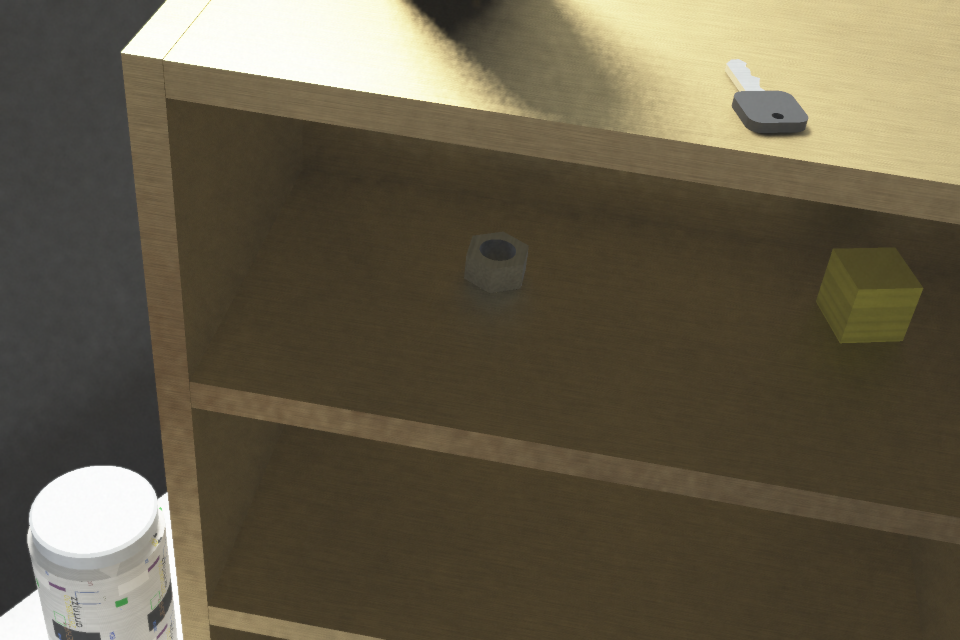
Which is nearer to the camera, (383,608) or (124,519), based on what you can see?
(383,608)

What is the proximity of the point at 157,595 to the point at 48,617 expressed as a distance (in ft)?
0.23

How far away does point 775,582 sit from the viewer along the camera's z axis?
0.61m

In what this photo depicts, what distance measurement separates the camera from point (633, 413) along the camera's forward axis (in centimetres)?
49.3

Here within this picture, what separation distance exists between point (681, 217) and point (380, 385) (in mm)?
185

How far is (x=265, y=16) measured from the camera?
429 millimetres

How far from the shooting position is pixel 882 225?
0.58m

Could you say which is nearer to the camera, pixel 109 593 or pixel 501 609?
pixel 501 609

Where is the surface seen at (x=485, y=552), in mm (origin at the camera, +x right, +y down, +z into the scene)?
(3, 115, 611)

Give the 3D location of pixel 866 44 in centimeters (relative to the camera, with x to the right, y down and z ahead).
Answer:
(14.1, -10.1, 45.3)

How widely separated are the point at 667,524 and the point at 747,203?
0.561ft

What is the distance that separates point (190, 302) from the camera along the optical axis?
0.47 metres

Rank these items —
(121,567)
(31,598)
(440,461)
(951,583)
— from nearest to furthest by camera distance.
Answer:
(951,583) < (440,461) < (121,567) < (31,598)

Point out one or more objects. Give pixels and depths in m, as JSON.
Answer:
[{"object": "key", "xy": [763, 104], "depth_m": 0.402}, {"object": "cube", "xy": [868, 295], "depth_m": 0.524}]

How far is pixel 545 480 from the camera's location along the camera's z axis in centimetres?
65.3

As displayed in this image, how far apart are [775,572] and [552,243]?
201 mm

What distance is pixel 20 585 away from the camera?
1085mm

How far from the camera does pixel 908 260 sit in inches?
23.13
